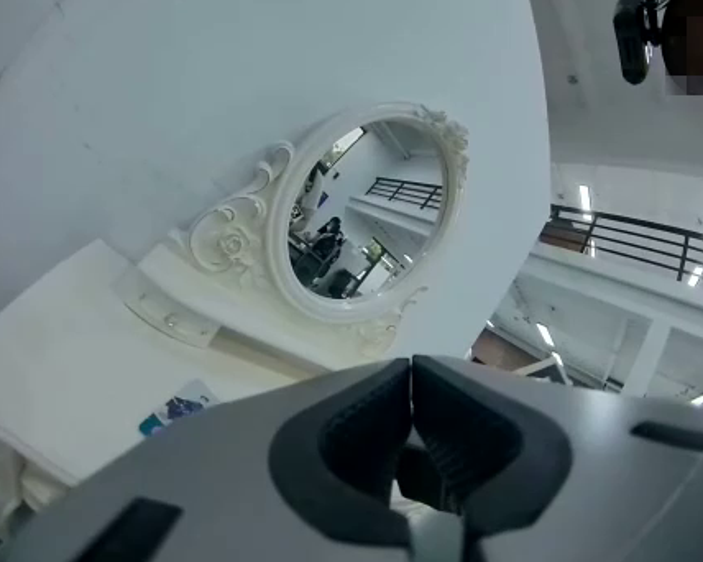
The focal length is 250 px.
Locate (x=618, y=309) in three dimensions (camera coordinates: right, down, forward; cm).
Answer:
(302.2, 50.5, 188.7)

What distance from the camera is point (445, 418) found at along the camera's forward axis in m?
0.087

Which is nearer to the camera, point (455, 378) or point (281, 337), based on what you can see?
point (455, 378)

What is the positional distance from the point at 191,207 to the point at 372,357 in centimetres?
68.0

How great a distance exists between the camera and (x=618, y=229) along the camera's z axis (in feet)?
6.985

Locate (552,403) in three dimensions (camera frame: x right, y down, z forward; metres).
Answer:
(0.058, 0.041, 0.058)

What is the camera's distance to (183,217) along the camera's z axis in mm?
515

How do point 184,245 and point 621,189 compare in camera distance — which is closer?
point 184,245

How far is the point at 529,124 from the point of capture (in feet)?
2.631

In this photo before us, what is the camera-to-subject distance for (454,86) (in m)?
0.599

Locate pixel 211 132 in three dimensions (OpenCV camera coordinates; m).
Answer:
(-0.323, -0.305, 0.467)

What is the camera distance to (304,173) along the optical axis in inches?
20.73

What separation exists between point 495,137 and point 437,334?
84.4cm

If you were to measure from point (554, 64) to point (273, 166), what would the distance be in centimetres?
488.2

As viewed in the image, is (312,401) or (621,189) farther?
(621,189)

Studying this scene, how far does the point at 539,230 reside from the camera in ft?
3.713

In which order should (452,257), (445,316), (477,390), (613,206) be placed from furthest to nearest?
1. (613,206)
2. (445,316)
3. (452,257)
4. (477,390)

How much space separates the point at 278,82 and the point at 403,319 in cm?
78.7

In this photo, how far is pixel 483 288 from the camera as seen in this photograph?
3.392 ft

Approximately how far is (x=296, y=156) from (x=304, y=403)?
1.752 feet

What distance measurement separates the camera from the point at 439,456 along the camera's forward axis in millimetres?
94

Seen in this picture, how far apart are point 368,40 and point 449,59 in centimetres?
29.7

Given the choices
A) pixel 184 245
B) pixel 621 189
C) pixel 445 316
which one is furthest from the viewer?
pixel 621 189
